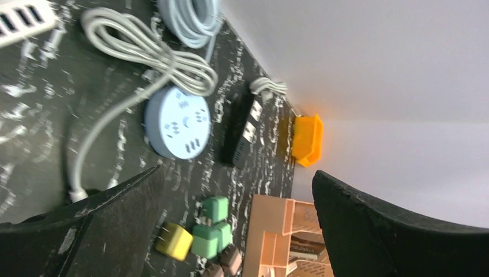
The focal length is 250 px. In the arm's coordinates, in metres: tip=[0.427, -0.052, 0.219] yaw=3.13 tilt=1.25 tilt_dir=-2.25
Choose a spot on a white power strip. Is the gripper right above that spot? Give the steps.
White power strip: at (20, 21)
Going straight down, the gripper lands at: (57, 155)
Gap right in the picture ≈ -0.028 m
Gap up in the picture ≈ 0.119 m
Picture right, in the arm's axes = (cos(yaw), sin(yaw)) = (cos(3.13), sin(3.13)) = (-1.000, 0.012)
Picture up, in the arm's axes = (-sin(yaw), cos(yaw)) = (-0.012, -1.000)
Move = gap right × picture right + gap up × picture up = -0.028 × (-1.000, 0.012) + 0.119 × (-0.012, -1.000) = (0.027, -0.119) m
Target = tip + move = (0.427, -0.052) + (0.027, -0.119) = (0.454, -0.171) m
Length of the move = √(0.027² + (-0.119)²) = 0.122 m
Lined up (within 0.02 m)? 0.122 ≥ 0.02, so no
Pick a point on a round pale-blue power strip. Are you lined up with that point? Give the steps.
Round pale-blue power strip: at (176, 123)
Going straight down, the gripper lands at: (57, 155)
Gap right in the picture ≈ 0.135 m
Gap up in the picture ≈ 0.036 m
Picture right, in the arm's axes = (cos(yaw), sin(yaw)) = (cos(3.13), sin(3.13)) = (-1.000, 0.012)
Picture up, in the arm's axes = (-sin(yaw), cos(yaw)) = (-0.012, -1.000)
Move = gap right × picture right + gap up × picture up = 0.135 × (-1.000, 0.012) + 0.036 × (-0.012, -1.000) = (-0.135, -0.034) m
Target = tip + move = (0.427, -0.052) + (-0.135, -0.034) = (0.292, -0.086) m
Length of the move = √((-0.135)² + (-0.034)²) = 0.139 m
Lined up (within 0.02 m)? 0.139 ≥ 0.02, so no
